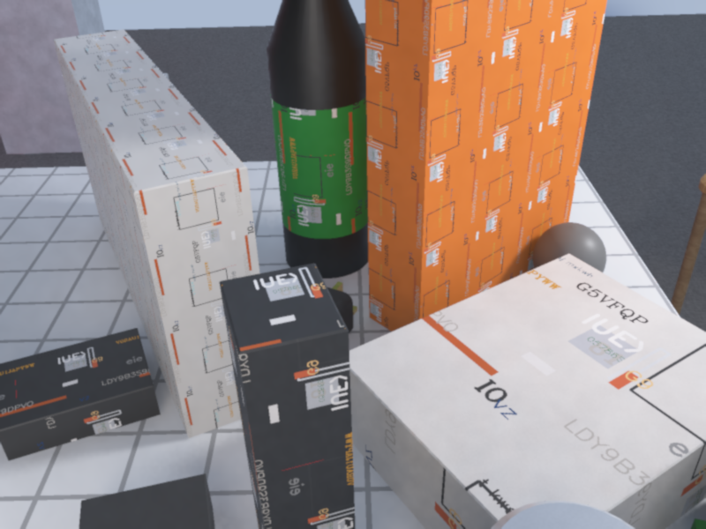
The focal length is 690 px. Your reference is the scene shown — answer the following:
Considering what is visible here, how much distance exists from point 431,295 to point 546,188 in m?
0.138

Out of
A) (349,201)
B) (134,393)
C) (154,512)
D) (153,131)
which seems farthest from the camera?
(349,201)

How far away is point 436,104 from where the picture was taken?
16.06 inches

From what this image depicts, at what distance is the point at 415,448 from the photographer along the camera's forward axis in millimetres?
358

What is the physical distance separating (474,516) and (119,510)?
0.598 feet

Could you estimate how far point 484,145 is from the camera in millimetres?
460

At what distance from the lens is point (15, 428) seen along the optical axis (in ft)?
1.367

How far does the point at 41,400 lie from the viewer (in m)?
0.433

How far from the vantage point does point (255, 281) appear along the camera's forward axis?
256 millimetres

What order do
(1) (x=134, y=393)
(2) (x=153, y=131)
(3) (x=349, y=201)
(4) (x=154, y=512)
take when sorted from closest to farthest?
(4) (x=154, y=512) → (2) (x=153, y=131) → (1) (x=134, y=393) → (3) (x=349, y=201)

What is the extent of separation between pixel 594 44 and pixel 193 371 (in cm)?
36.6

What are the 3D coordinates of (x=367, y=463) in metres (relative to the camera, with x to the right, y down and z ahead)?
(0.009, 0.121, 0.419)

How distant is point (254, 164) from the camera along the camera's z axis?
0.780 meters

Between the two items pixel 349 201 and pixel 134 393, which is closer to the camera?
pixel 134 393

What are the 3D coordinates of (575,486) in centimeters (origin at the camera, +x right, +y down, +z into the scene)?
(10.5, 10.5, 32.5)

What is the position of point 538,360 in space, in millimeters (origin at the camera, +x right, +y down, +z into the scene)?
(108, 56, 400)

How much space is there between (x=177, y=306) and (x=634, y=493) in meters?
0.253

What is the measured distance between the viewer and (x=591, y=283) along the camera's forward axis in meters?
0.463

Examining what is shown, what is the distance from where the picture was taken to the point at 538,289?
458 millimetres

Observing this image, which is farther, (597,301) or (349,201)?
(349,201)

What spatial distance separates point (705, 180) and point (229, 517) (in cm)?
152.0

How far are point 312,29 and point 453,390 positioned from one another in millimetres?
267
